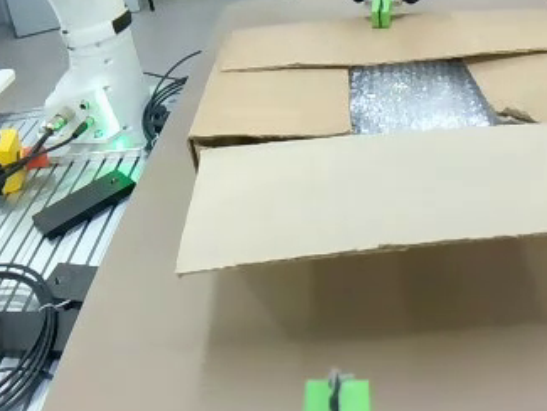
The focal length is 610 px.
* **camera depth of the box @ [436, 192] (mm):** 353
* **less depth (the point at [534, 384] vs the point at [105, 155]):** point at [534, 384]
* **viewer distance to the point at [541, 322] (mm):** 385
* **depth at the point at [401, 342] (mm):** 390
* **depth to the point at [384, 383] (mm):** 366
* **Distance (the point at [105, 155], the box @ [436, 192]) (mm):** 703
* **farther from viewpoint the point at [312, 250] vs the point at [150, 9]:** point at [150, 9]
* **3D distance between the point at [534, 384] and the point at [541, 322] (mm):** 56
